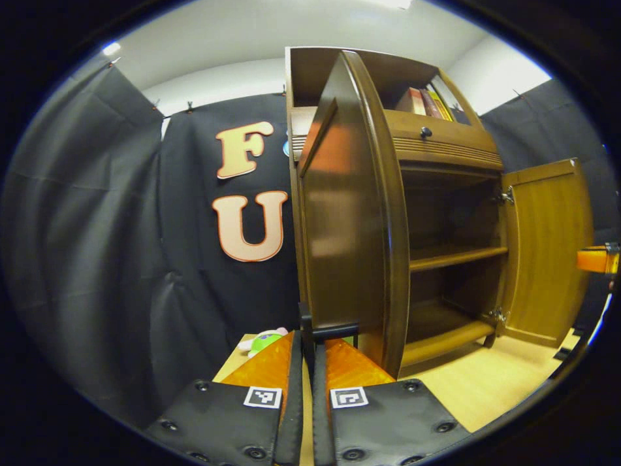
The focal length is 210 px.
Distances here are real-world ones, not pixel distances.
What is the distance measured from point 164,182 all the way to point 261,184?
0.461m

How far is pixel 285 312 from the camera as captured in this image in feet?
2.816

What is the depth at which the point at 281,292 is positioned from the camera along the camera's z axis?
841 millimetres

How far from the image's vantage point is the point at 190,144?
0.812 meters

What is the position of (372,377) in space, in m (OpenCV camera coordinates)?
(0.029, 0.074, 0.070)

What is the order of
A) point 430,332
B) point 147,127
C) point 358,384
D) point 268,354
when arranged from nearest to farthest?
point 358,384 < point 268,354 < point 430,332 < point 147,127

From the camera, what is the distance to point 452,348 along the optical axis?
0.395 meters

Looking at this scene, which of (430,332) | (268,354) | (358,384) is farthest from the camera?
(430,332)

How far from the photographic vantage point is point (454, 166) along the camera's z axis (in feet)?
1.163

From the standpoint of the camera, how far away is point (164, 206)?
0.741 metres

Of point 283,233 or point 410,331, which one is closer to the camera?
point 410,331

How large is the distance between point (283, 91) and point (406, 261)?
1.170 metres

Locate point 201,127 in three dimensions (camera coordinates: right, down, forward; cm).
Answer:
(-54.2, -60.3, 82.0)

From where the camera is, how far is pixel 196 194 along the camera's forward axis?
82.2 centimetres

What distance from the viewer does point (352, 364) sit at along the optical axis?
0.280ft

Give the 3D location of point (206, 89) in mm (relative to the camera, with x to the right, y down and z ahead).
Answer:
(-639, -1025, 882)

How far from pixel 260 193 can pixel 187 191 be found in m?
0.358

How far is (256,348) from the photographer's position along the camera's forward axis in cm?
52.6

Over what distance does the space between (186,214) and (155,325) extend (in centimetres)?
55.3

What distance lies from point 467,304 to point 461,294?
58 mm

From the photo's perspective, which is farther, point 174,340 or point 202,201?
point 202,201

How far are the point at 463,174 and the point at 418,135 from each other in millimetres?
146

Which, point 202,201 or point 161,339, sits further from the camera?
point 202,201
